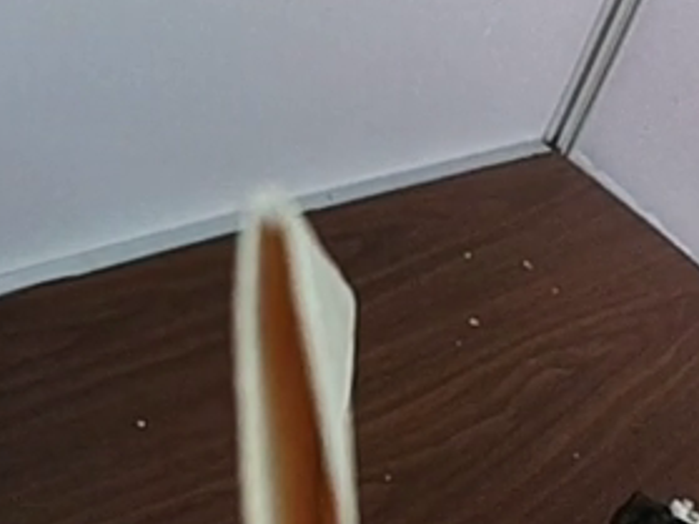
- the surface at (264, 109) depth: 65 centimetres
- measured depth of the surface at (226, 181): 67 centimetres
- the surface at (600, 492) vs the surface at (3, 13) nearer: The surface at (3, 13)
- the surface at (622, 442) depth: 59 centimetres
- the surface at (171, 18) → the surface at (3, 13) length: 12 centimetres
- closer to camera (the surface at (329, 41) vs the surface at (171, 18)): The surface at (171, 18)
